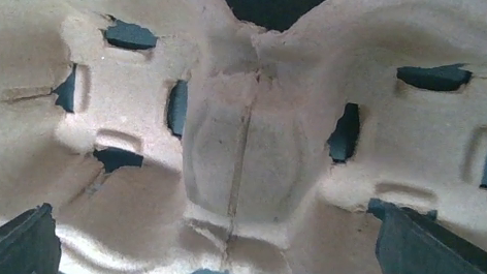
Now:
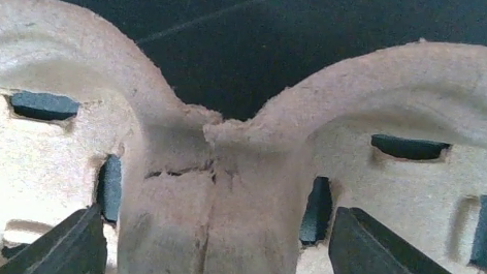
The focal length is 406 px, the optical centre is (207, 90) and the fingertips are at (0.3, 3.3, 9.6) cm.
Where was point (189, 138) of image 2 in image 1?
[241, 48]
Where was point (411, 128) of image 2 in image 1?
[422, 53]
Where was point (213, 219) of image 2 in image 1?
[255, 104]
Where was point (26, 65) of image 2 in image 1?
out of view
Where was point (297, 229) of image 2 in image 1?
[325, 135]
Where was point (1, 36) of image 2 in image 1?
out of view
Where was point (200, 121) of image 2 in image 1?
[250, 32]
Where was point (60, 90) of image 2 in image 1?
[145, 21]
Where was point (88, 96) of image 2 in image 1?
[165, 30]
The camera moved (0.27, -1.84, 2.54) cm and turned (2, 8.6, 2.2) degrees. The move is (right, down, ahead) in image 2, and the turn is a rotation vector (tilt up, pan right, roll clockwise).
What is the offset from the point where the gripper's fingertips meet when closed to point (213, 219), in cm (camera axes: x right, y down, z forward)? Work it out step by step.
In image 1: (255, 104)
Lens distortion: small
Corrected for the turn = (255, 104) rotated by (-2, -8.6, -2.2) degrees = (195, 117)
Shift in y = 117 - 219 = -102 px
Pixels from centre = 117 - 90 = 27 px
Depth = (focal length × move down - pixels from centre × move ahead) / shift = (406 × (-1.84) - 27 × 2.54) / (-102) = (-747.04 - 68.58) / (-102) = -815.62 / (-102) = 8.0 cm
Right of the camera = (x - centre x) × depth / focal length = (213 - 207) × 8.0 / 406 = 0.1 cm
Down from the camera = (y - centre y) × depth / focal length = (219 - 90) × 8.0 / 406 = 2.5 cm
Offset = (right, down, depth) - fingertips = (0.1, 2.5, 8.0) - (0.3, 3.3, 9.6) = (-0.2, -0.8, -1.6) cm
Between the fingers? maybe
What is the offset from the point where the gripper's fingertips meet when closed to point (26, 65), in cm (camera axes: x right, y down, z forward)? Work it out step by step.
In image 1: out of view, so can't triangulate
Depth by eye ≈ 8.2 cm
Right of the camera = (x - centre x) × depth / focal length = (26 - 207) × 8.2 / 406 = -3.7 cm
Down from the camera = (y - centre y) × depth / focal length = (65 - 90) × 8.2 / 406 = -0.5 cm
Offset = (right, down, depth) - fingertips = (-3.7, -0.5, 8.2) - (0.3, 3.3, 9.6) = (-4.0, -3.8, -1.4) cm
Between the fingers? no
